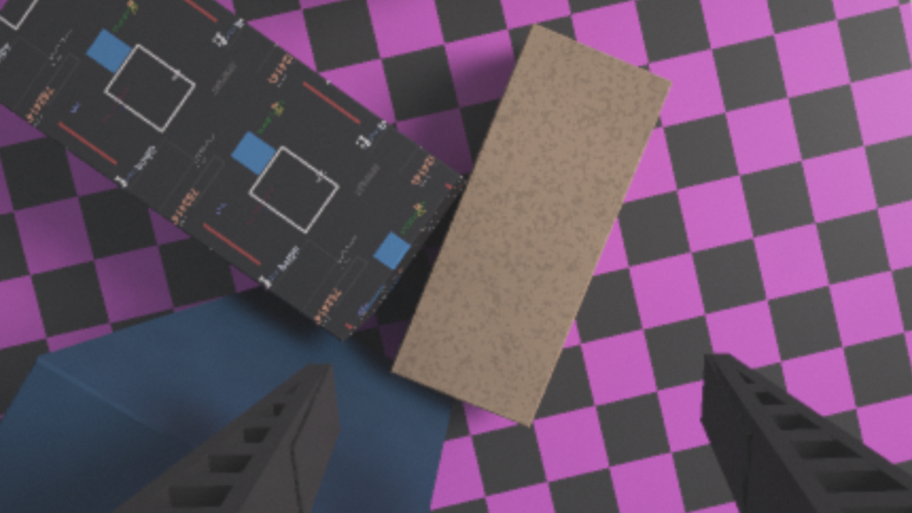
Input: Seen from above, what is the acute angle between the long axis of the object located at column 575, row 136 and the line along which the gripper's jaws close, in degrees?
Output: 66°
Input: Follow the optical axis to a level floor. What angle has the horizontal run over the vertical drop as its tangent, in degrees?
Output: 5°
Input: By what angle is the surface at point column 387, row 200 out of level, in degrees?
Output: 0°
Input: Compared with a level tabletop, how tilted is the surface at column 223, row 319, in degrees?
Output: 90°
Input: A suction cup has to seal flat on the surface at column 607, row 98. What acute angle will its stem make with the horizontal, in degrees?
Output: 90°
